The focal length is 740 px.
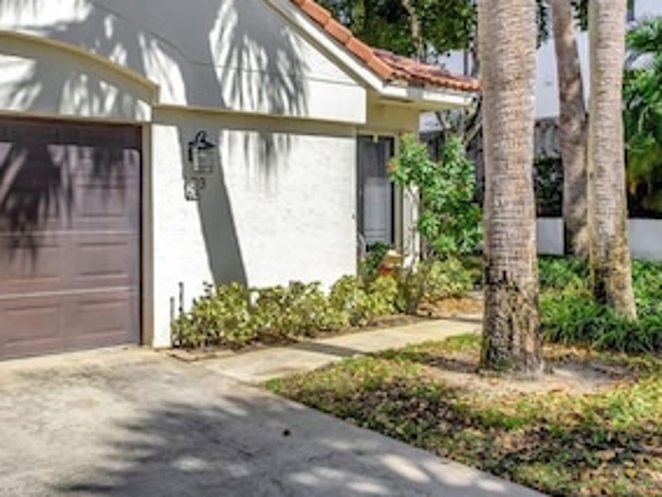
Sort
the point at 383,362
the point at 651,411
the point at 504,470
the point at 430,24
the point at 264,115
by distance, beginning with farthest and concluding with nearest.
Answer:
the point at 430,24 → the point at 264,115 → the point at 383,362 → the point at 651,411 → the point at 504,470

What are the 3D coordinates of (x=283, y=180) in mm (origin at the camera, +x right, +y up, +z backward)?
(-688, 959, -10219)

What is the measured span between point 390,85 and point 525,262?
5.01 meters

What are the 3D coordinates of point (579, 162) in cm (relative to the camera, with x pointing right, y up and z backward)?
(433, 156, -1340)

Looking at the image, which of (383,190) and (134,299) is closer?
(134,299)

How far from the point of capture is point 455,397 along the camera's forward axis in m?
6.82

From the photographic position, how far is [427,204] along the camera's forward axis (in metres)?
11.3

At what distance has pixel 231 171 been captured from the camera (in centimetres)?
954

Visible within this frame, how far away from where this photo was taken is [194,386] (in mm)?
7348

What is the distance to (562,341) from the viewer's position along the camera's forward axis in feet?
29.9

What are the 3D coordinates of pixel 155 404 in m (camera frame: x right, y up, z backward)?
(-1.61, -1.40, -6.69)

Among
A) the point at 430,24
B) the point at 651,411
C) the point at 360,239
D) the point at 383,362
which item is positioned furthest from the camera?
the point at 430,24

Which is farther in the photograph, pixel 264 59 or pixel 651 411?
pixel 264 59

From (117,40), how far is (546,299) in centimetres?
697

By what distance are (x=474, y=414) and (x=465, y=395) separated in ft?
1.52

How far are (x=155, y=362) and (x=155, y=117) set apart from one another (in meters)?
2.89

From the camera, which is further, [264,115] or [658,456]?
[264,115]

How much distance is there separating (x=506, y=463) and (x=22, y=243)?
17.8 ft

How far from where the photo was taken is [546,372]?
25.0 ft

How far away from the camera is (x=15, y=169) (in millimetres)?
7790

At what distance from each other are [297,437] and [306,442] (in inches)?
4.9

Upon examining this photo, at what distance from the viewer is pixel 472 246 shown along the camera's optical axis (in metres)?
11.4

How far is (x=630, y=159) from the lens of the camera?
54.9 ft
